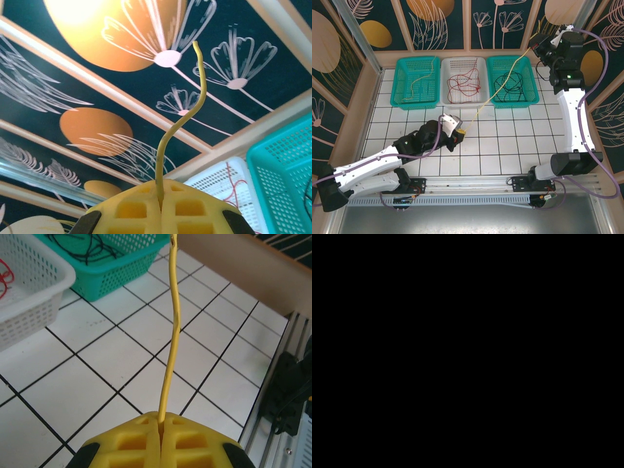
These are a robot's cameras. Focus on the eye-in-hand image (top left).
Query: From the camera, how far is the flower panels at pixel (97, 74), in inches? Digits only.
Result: 17.8
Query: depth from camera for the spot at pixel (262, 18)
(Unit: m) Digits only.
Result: 0.343
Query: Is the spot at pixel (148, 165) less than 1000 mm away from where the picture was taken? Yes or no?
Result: yes
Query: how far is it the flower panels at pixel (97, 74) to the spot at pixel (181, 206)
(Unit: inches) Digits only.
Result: 17.0
